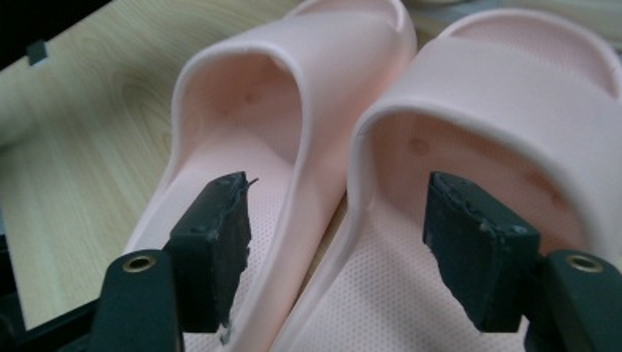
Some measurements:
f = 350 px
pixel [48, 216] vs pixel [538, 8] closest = pixel [538, 8]
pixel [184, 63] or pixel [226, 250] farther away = pixel [184, 63]
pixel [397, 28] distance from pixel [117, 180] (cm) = 21
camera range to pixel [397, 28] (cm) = 20
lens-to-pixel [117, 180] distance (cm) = 24
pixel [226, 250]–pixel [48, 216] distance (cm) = 23
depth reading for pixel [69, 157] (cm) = 27
